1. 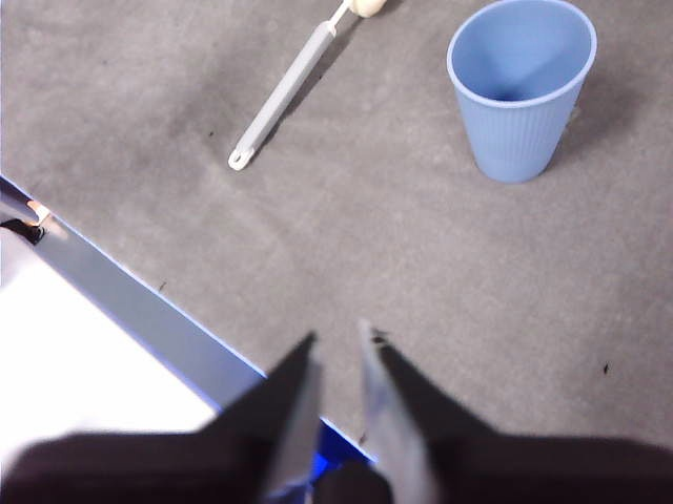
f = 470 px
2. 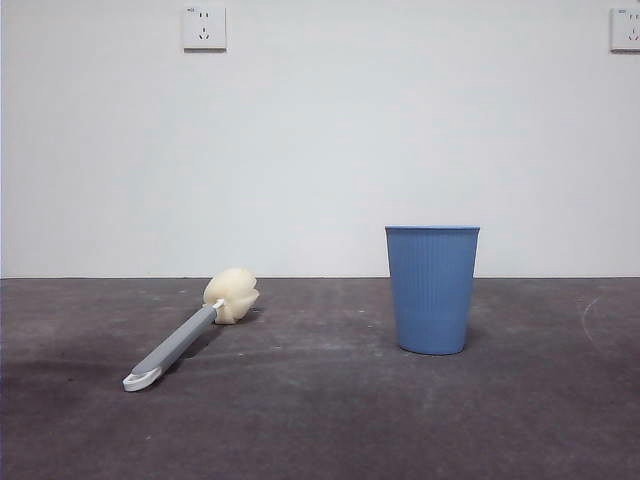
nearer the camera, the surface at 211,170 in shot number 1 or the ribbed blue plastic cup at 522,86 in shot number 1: the ribbed blue plastic cup at 522,86 in shot number 1
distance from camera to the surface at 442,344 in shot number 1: 33.5 centimetres
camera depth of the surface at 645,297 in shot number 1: 31.1 centimetres
